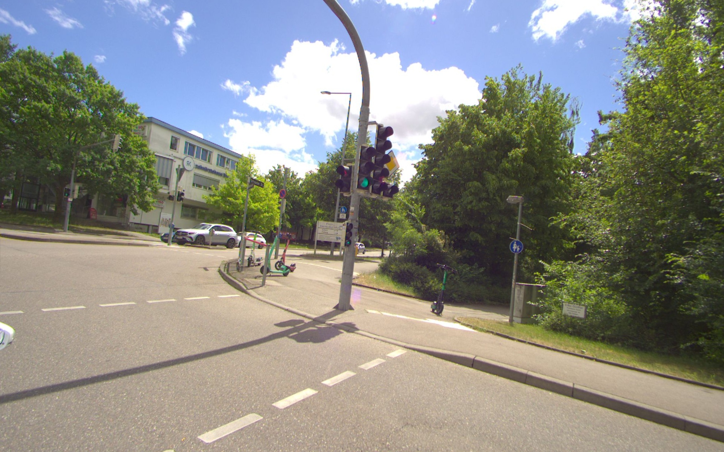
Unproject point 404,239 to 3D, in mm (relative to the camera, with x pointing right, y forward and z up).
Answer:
(2028, 18759, -164)

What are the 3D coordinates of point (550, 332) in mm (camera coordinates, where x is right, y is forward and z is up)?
(4966, 9874, -2448)

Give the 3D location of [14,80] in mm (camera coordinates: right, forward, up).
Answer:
(-21962, 23409, 9465)

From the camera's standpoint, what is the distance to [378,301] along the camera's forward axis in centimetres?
972

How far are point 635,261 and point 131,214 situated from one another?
1546 inches

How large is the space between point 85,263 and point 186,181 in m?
32.5

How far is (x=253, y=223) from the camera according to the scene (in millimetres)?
42755

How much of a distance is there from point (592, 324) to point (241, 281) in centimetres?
907

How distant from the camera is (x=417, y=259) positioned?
60.9 ft

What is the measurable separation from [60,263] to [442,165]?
18.6m

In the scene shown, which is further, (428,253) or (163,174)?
(163,174)

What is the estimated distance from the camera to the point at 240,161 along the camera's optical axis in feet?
145

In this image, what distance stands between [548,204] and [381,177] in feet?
58.6

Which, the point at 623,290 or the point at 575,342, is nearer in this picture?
the point at 575,342

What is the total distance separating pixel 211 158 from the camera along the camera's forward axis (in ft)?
141

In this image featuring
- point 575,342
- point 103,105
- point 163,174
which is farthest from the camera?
point 163,174

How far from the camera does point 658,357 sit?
7.72 meters

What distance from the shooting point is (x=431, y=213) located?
2229 cm

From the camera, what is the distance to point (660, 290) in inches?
363

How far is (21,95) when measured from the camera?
25.8m

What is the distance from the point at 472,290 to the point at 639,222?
10144 mm

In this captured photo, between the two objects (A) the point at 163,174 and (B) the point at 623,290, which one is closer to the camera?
(B) the point at 623,290

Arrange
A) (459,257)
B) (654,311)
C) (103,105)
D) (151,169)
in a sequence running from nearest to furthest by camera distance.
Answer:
1. (654,311)
2. (459,257)
3. (103,105)
4. (151,169)
